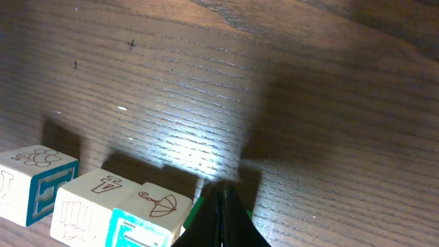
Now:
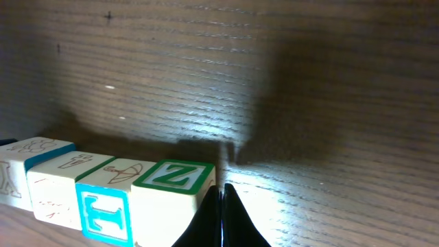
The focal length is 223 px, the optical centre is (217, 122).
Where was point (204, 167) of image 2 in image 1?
hidden
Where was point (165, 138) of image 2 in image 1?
[171, 163]
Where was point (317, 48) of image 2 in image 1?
[320, 98]
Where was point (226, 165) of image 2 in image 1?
hidden
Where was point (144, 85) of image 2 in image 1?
[157, 110]
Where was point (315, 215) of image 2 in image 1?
[305, 246]
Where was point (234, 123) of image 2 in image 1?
[239, 155]
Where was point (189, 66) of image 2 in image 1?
[203, 99]
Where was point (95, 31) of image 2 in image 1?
[116, 55]
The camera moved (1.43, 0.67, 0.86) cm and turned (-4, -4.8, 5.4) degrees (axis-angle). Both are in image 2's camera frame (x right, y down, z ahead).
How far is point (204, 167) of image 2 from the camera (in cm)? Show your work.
Same point in image 1: hidden, so can't triangulate
Depth by eye: about 10.9 cm
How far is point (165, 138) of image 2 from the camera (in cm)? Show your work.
Same point in image 1: (171, 163)
Lens distortion: small
With the camera's turn undone = (171, 163) rotated by (4, 4.8, -5.4) degrees = (194, 150)
Shift in x = 194 - 165 = 29 px
Pixels from centre = 194 - 217 = -23 px
Depth = (focal length * move right - pixels from centre * move ahead) / shift = (223 * 1.43 - (-23) * 0.86) / 29 = (318.89 - (-19.78)) / 29 = 338.67 / 29 = 11.7 cm
